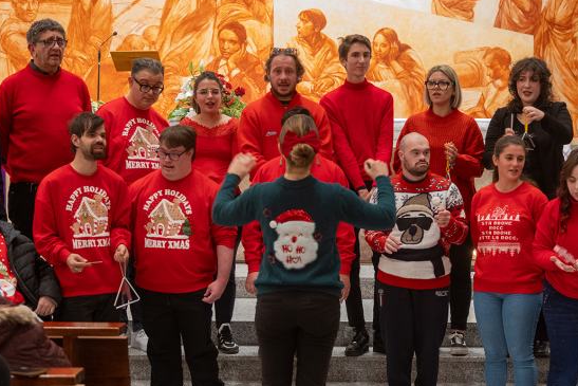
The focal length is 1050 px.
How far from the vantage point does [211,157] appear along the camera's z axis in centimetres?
614

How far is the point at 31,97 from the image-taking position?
19.4 feet

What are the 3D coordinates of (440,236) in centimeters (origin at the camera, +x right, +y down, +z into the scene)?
(81, 23, 559)

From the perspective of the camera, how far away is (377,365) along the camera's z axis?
20.3 feet

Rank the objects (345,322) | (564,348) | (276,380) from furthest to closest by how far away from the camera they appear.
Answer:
(345,322) → (564,348) → (276,380)

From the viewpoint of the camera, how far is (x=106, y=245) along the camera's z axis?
5.40m

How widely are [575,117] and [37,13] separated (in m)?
6.83

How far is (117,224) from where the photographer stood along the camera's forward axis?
17.9ft

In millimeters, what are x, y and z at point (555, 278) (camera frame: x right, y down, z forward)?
(1351, 433, 5250)

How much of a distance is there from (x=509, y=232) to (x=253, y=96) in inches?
306

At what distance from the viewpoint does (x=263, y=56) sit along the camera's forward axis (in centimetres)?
1319

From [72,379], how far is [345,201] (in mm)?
1528

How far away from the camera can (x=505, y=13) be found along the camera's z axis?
43.3 feet

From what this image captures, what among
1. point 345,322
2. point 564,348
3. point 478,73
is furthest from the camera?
point 478,73

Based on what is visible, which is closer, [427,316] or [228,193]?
[228,193]

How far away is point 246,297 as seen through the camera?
296 inches

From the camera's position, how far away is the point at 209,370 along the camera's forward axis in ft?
18.7

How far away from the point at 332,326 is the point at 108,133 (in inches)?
86.6

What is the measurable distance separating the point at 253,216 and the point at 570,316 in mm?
1843

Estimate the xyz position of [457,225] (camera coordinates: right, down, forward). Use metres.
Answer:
(0.90, 0.17, 5.58)

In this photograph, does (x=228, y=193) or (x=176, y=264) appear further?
(x=176, y=264)

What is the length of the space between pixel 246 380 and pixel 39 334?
3006mm
